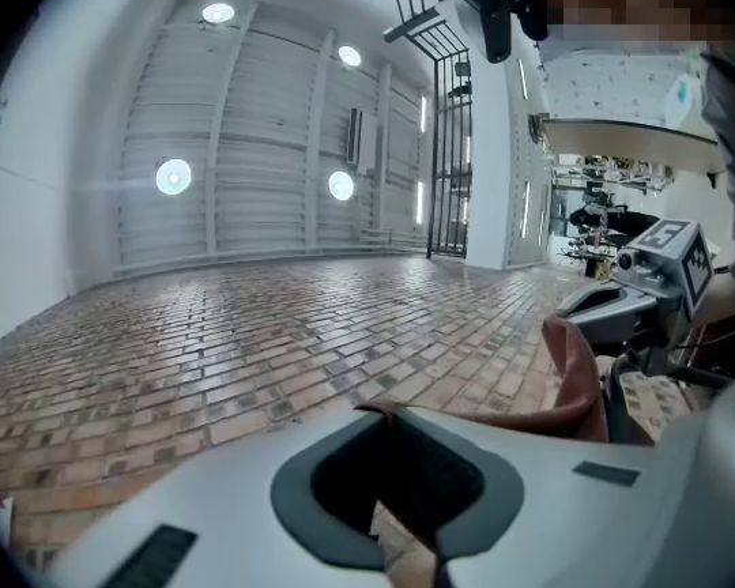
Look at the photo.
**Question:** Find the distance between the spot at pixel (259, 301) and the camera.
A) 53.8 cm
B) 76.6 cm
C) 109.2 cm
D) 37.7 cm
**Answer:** C) 109.2 cm

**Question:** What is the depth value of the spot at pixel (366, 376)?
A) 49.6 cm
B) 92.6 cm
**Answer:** A) 49.6 cm

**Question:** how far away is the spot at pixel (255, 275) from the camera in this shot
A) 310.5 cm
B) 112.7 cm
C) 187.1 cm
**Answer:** C) 187.1 cm

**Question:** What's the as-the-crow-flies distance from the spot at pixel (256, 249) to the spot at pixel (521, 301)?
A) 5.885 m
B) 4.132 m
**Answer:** B) 4.132 m

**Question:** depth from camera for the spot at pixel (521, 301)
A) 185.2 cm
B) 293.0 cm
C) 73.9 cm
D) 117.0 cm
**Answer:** D) 117.0 cm

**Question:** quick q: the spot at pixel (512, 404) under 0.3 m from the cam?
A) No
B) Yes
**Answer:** A) No

